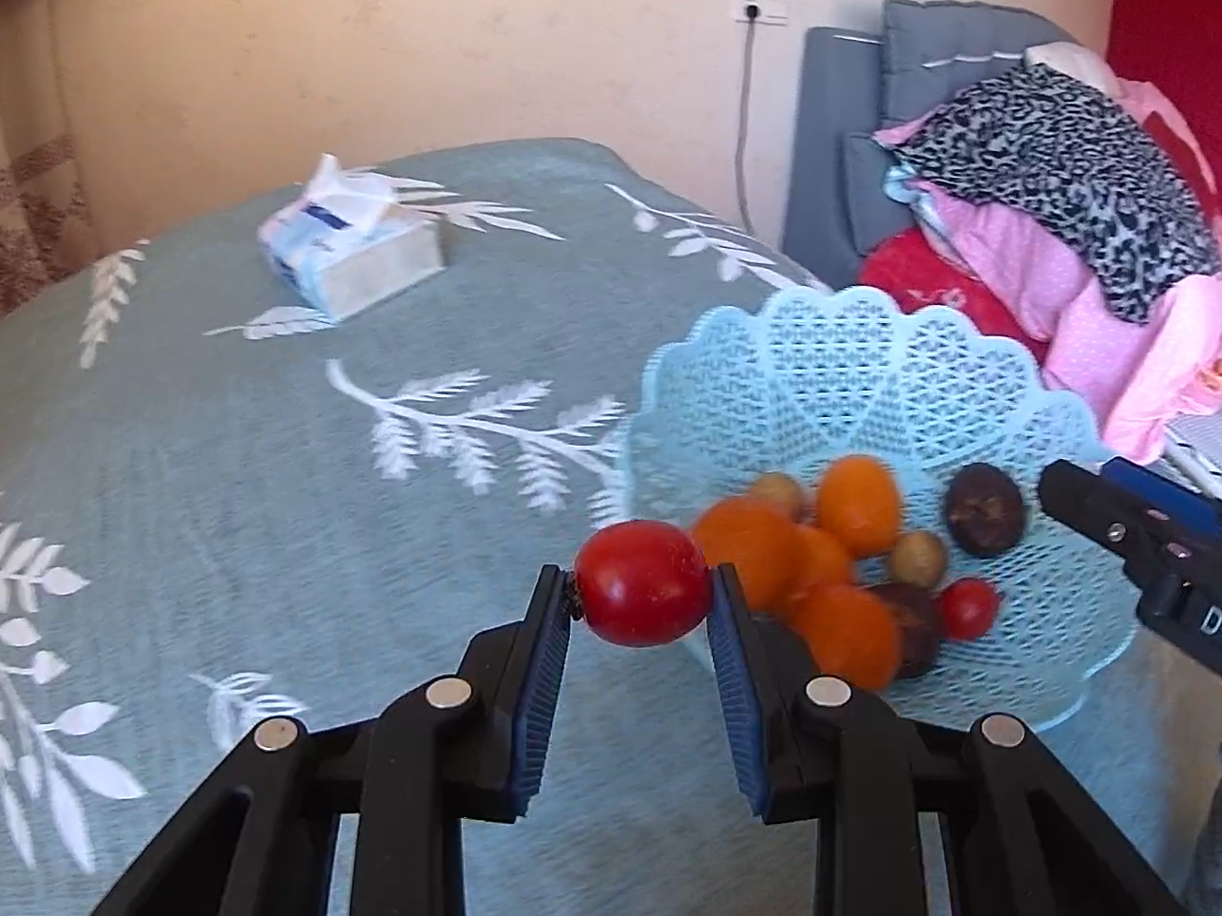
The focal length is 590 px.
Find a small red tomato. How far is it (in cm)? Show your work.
Position in the image: (640, 575)
Endpoints: (578, 595), (708, 571)
Span in the image = √((708 − 578)² + (595 − 571)²) = 132 px
Real span ≈ 2.6 cm
Distance = focal length × real span ÷ span in the image = 590 × 2.6 ÷ 132 = 11.6 cm
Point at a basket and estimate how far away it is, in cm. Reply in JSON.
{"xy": [810, 382], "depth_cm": 27.3}
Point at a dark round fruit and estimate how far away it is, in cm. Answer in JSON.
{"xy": [983, 502], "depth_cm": 21.3}
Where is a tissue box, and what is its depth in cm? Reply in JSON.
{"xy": [339, 266], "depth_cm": 31.8}
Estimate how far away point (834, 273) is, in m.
1.514
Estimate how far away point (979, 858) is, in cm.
4.8
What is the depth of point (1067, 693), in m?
0.134
